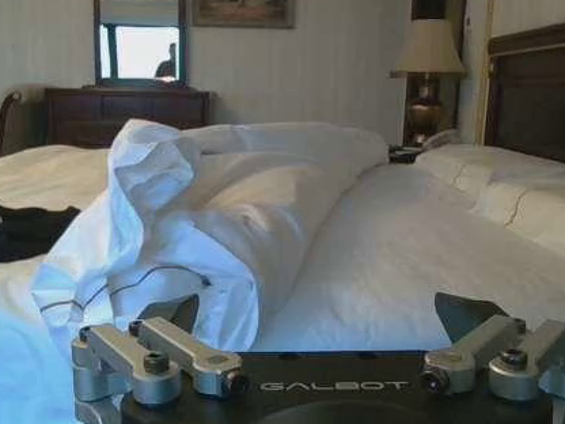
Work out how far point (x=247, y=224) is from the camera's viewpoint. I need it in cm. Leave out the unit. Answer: 85.0
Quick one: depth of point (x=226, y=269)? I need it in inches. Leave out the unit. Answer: 28.6
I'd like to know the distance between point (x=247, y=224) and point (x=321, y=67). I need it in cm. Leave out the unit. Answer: 360.2
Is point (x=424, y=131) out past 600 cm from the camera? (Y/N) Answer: N
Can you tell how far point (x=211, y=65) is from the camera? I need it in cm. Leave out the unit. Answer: 420.7
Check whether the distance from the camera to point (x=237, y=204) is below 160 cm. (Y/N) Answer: Y
